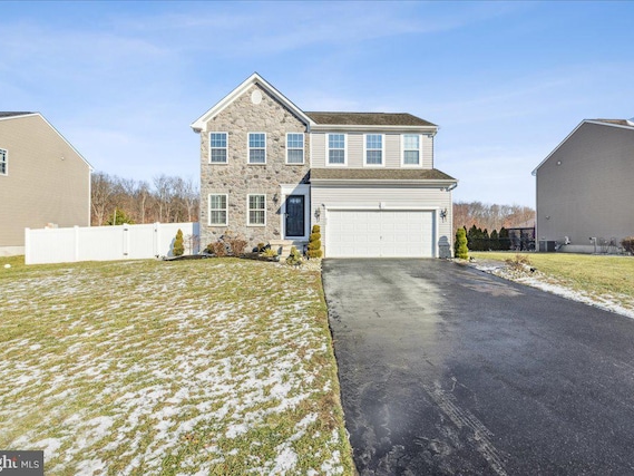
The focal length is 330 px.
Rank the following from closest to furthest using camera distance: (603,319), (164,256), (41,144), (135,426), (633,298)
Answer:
(135,426) < (603,319) < (633,298) < (164,256) < (41,144)

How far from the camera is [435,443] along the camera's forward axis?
2.84m

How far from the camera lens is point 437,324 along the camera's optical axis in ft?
20.0

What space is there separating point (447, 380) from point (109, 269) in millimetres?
13070

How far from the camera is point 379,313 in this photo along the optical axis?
6.85 metres

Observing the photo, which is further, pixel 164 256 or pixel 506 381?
pixel 164 256

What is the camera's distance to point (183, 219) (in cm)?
4884

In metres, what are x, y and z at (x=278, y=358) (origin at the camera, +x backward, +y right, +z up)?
(-4.60, -0.54, -1.68)

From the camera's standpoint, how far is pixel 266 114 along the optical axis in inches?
646

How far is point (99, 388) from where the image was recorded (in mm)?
4203

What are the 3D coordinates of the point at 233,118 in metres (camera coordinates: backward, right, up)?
(-16.34, -4.12, 5.91)

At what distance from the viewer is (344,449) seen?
2748 millimetres

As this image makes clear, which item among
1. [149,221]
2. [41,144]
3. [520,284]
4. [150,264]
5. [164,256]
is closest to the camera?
[520,284]

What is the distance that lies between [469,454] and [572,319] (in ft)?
17.3

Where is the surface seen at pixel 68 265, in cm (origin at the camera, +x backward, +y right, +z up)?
(-1461, -1088, -122)

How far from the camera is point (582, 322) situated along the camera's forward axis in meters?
6.16

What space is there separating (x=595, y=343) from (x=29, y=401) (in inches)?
316

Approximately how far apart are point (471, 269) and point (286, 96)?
38.3 feet

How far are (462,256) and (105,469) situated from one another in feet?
46.2

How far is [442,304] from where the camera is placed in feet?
24.5

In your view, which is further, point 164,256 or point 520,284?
point 164,256

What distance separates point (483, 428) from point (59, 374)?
17.9ft

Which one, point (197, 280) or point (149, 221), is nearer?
point (197, 280)
